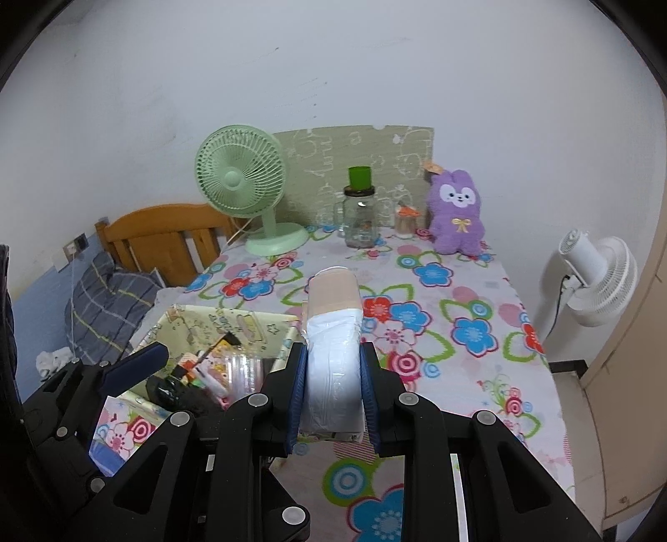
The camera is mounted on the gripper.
* **the spot at pixel (527, 179) depth from viewpoint:** 51 centimeters
* **measured depth of the spot at pixel (328, 113):** 55 centimeters
* **Euclidean distance the spot at pixel (366, 270) to the spot at pixel (328, 113):** 42 centimeters
* **range the spot at pixel (400, 327) to the spot at pixel (527, 179):** 58 centimeters
